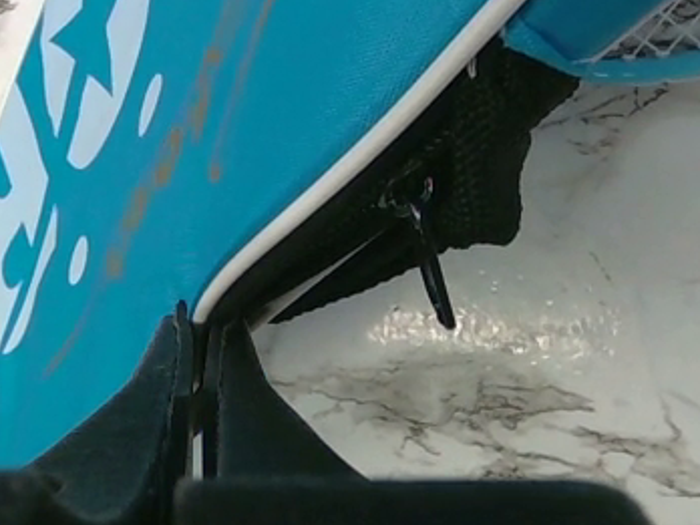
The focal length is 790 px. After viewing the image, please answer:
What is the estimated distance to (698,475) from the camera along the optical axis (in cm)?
27.2

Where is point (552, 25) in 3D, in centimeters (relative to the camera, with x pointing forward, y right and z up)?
(10.8, 2.7, 3.2)

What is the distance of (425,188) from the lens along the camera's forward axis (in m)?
0.13

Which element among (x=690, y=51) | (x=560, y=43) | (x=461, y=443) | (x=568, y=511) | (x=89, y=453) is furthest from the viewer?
(x=461, y=443)

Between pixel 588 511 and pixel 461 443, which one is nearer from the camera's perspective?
pixel 588 511

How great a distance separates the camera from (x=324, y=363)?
1.076 feet

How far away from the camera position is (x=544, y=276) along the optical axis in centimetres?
27.8

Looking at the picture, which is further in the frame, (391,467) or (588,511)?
(391,467)

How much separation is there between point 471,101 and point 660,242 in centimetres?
16.3

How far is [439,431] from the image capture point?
31.2 cm

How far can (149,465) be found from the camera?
0.08m

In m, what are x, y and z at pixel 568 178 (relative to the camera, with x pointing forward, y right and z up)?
(0.266, 0.070, 0.028)

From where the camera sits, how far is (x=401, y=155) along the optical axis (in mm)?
123

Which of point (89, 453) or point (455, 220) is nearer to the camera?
point (89, 453)

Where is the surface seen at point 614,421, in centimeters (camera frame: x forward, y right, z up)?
(28.0, 8.7, -5.3)

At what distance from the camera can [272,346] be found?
337 mm

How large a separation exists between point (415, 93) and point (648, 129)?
0.16 meters

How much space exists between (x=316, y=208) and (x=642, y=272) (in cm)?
16.7

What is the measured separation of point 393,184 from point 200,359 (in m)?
0.04

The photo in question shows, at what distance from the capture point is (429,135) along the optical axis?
0.397 feet

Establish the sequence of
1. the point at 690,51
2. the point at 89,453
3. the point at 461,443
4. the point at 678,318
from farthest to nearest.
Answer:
1. the point at 461,443
2. the point at 678,318
3. the point at 690,51
4. the point at 89,453

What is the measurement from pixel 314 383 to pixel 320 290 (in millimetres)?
192

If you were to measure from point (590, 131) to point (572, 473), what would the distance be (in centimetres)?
11.9
